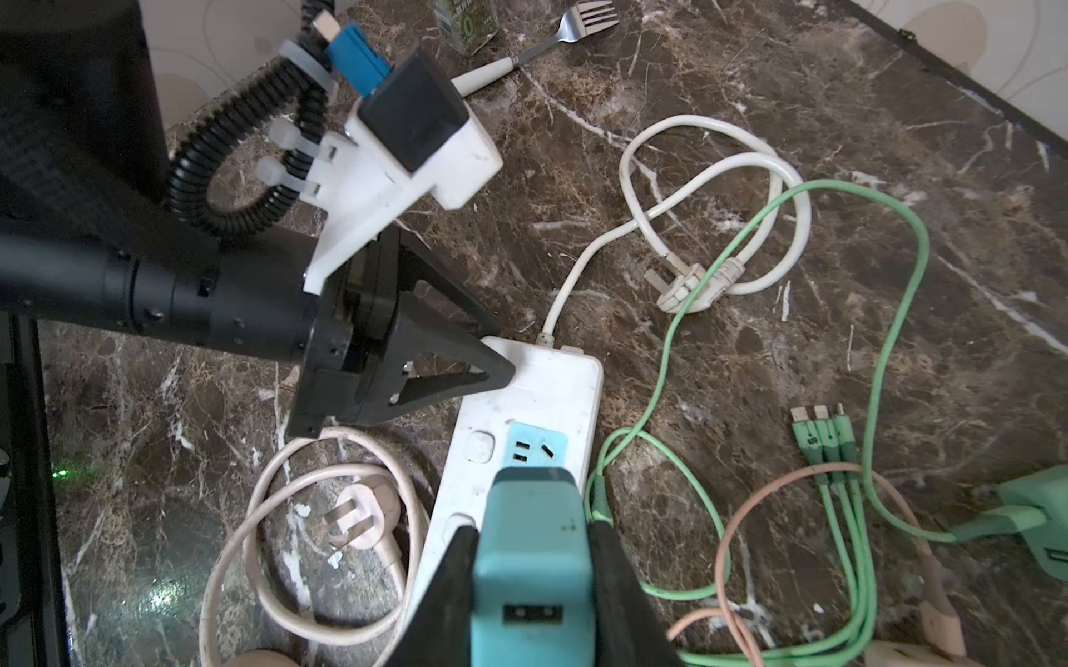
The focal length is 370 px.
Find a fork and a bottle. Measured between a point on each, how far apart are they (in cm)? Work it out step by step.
Fork: at (573, 31), depth ≈ 31.2 cm
Bottle: at (469, 24), depth ≈ 31.8 cm
Offset across the image ≈ 8.8 cm
Depth offset = 31.8 − 31.2 = 0.6 cm
Total distance = √(offset across the image² + depth offset²) = √(8.8² + 0.6²) = 8.8 cm
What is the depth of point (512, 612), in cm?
7.5
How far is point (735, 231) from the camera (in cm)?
25.4
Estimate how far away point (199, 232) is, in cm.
13.4
